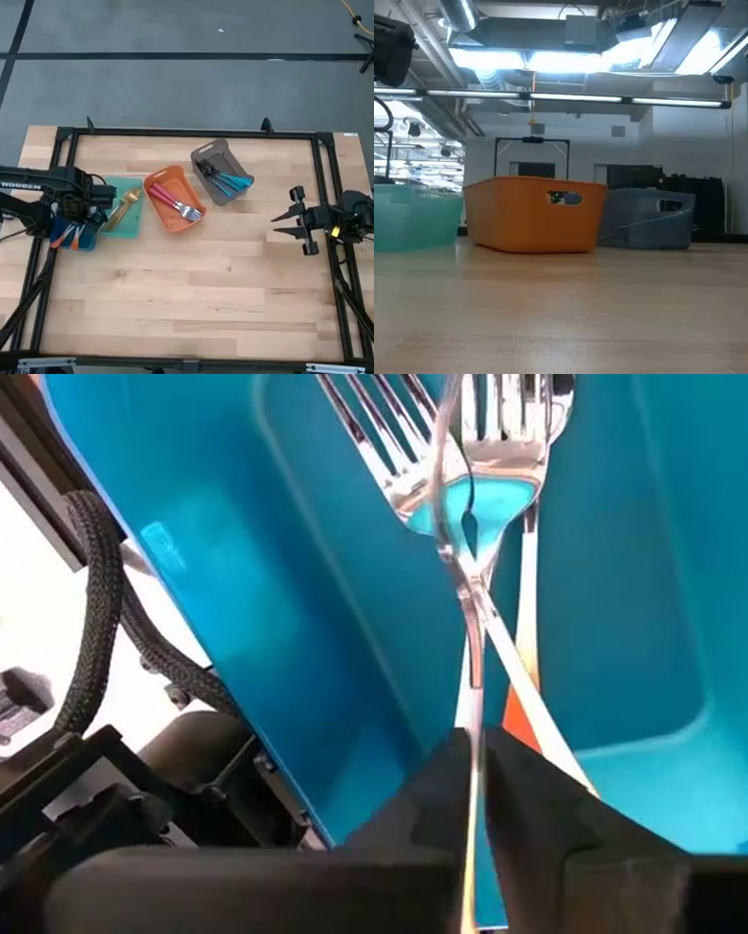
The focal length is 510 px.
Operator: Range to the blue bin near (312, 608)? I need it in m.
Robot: The blue bin near (312, 608) is at a depth of 0.180 m.
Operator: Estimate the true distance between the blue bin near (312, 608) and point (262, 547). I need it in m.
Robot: The straight-line distance between the blue bin near (312, 608) and point (262, 547) is 0.027 m.
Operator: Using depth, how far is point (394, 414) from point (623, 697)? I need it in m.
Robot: The straight-line distance between point (394, 414) and point (623, 697) is 0.123 m.
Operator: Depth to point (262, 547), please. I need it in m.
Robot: In camera coordinates, point (262, 547) has a depth of 0.167 m.
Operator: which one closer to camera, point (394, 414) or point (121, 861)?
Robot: Out of point (394, 414) and point (121, 861), closest to the camera is point (121, 861).
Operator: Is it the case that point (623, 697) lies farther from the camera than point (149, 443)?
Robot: Yes
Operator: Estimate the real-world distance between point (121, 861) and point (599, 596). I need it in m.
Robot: The actual distance between point (121, 861) and point (599, 596) is close to 0.157 m.
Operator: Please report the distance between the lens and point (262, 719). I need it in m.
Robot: The distance between the lens and point (262, 719) is 0.148 m.
